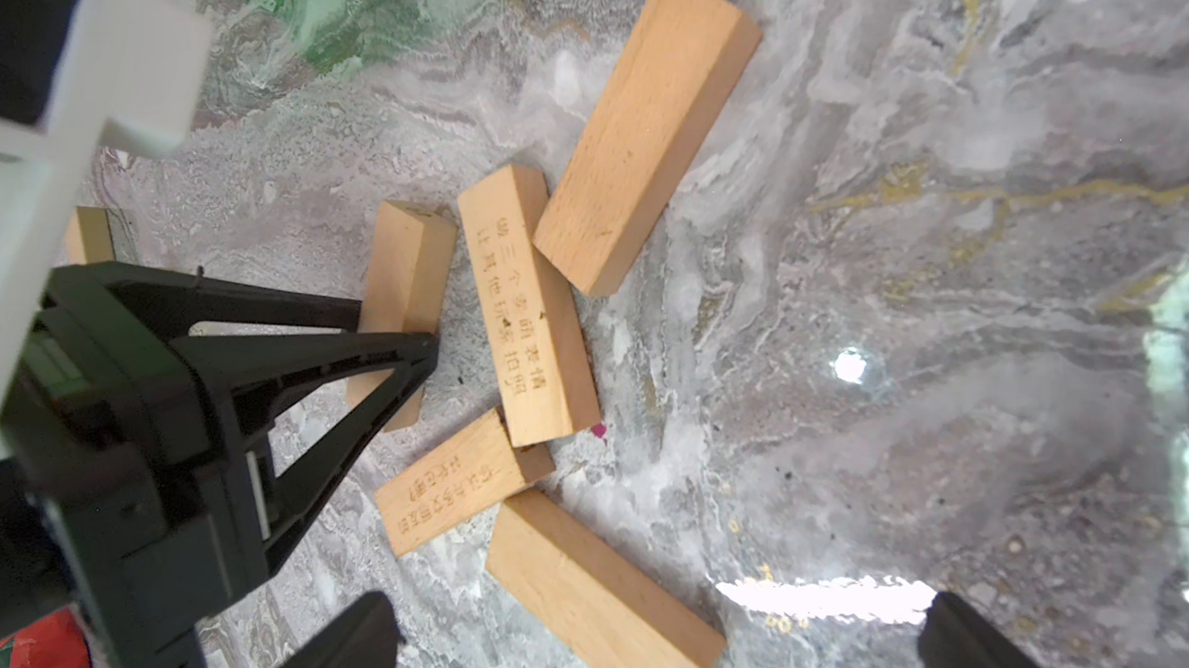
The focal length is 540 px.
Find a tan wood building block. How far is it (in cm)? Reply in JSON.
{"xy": [691, 42], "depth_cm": 12.6}
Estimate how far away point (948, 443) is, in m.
0.117
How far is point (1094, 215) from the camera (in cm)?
10.2
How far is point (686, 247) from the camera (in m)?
0.146
